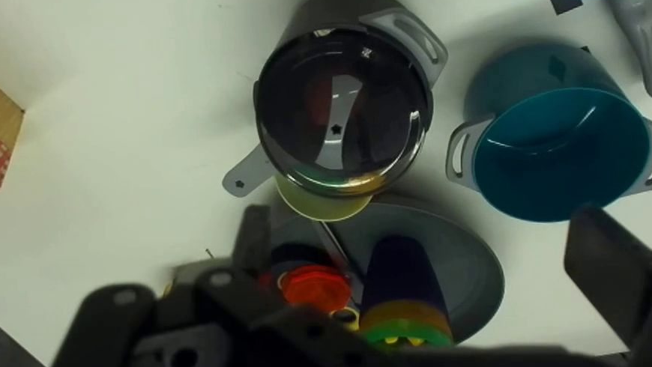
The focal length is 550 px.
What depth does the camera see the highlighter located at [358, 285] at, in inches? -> not visible
